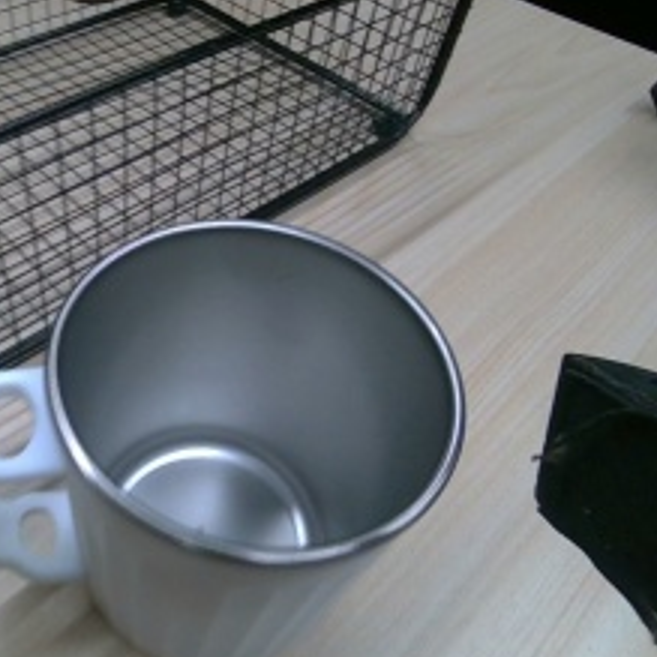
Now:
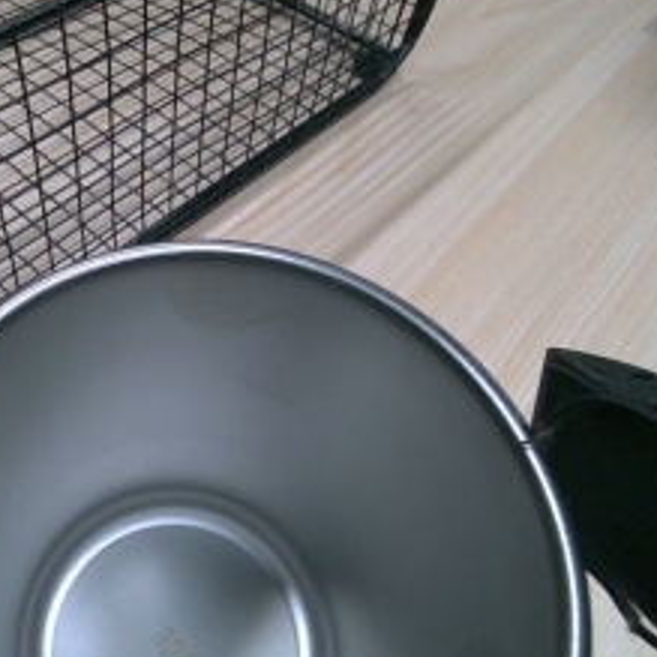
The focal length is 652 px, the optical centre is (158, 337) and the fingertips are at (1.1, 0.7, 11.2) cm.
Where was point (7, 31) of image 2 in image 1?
[116, 82]
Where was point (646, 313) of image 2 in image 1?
[602, 333]
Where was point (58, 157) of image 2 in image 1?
[140, 176]
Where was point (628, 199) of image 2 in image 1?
[597, 245]
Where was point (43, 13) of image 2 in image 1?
[146, 71]
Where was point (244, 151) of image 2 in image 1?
[278, 187]
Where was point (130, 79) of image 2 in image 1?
[192, 125]
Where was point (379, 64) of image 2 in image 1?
[393, 125]
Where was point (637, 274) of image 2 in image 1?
[598, 303]
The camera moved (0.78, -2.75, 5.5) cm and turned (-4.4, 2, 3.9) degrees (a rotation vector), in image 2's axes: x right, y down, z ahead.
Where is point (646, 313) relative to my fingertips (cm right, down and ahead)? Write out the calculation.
In image 1: (602, 333)
Lens distortion: small
Without the rotation = (602, 333) rotated by (4.4, -2, -3.9) degrees = (569, 255)
Shift in x = 569 − 646 = -77 px
Pixels from centre = 569 − 158 = 411 px
Depth = (focal length × move right − pixels from centre × move ahead) ÷ shift = (652 × 0.78 − 411 × 5.5) ÷ (-77) = (508.56 − 2260.5) ÷ (-77) = -1751.94 ÷ (-77) = 22.8 cm
Right of the camera ≈ 17.3 cm
Down from the camera ≈ -0.9 cm
Offset = (right, down, depth) − fingertips = (17.3, -0.9, 22.8) − (1.1, 0.7, 11.2) = (16.2, -1.6, 11.6) cm
Between the fingers? no
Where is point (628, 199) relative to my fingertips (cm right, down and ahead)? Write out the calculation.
In image 1: (597, 245)
Lens distortion: small
Without the rotation = (597, 245) rotated by (4.4, -2, -3.9) degrees = (562, 167)
Shift in x = 562 − 628 = -66 px
Pixels from centre = 562 − 158 = 404 px
Depth = (focal length × move right − pixels from centre × move ahead) ÷ shift = (652 × 0.78 − 404 × 5.5) ÷ (-66) = (508.56 − 2222) ÷ (-66) = -1713.44 ÷ (-66) = 26.0 cm
Right of the camera ≈ 19.0 cm
Down from the camera ≈ -5.6 cm
Offset = (right, down, depth) − fingertips = (19.0, -5.6, 26.0) − (1.1, 0.7, 11.2) = (17.9, -6.3, 14.8) cm
Between the fingers? no
